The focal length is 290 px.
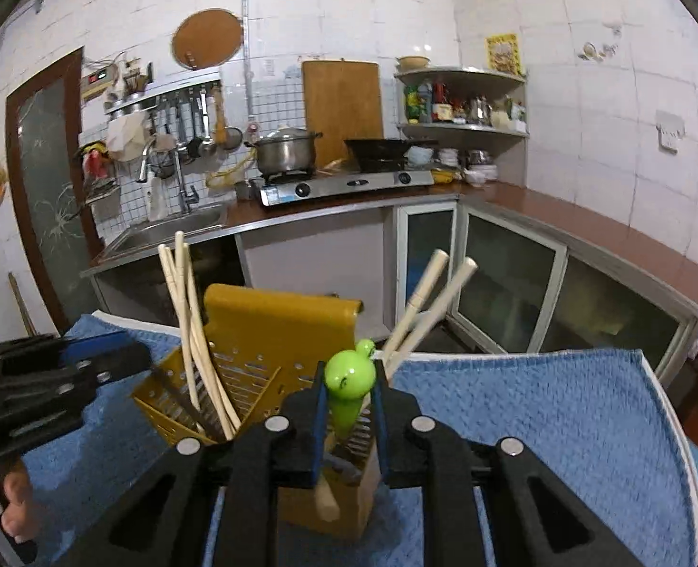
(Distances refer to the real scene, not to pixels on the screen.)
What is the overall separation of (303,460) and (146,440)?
0.974ft

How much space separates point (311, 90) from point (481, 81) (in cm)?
91.9

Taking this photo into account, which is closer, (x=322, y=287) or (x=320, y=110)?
(x=322, y=287)

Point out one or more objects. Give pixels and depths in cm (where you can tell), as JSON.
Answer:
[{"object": "wooden handle", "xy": [325, 498]}, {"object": "green frog-headed utensil", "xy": [347, 367], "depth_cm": 10.5}, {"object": "blue towel", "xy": [537, 407], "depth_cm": 25.1}, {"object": "gold perforated utensil holder", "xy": [276, 322], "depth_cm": 16.8}]

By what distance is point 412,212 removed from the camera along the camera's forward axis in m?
1.119

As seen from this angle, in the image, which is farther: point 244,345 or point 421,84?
point 421,84

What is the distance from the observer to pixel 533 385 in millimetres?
279

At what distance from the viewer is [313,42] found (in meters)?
1.135

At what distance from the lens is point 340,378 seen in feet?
0.337

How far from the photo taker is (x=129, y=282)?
887 millimetres

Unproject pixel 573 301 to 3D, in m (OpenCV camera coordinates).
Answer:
(0.749, 0.054, 0.768)

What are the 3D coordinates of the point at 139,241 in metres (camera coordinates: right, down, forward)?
(-0.800, -0.167, 0.905)

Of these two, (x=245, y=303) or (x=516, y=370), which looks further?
(x=516, y=370)

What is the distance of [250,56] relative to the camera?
1.061 m

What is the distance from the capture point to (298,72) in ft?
3.916

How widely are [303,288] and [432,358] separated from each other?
863 millimetres

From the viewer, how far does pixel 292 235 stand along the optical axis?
1.038 meters

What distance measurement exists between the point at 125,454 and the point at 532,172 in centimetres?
183.1
